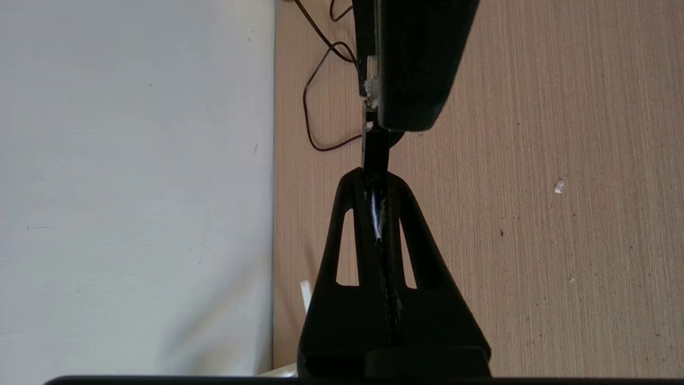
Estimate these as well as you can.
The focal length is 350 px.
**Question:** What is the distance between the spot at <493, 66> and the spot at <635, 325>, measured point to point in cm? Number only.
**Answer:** 25.6

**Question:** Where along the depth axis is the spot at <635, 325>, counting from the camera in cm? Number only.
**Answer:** 26.8

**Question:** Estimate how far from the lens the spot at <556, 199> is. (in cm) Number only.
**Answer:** 30.6

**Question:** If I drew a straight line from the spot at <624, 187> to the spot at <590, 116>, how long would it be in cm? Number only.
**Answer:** 6.5

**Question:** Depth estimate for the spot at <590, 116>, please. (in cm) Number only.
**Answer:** 29.5

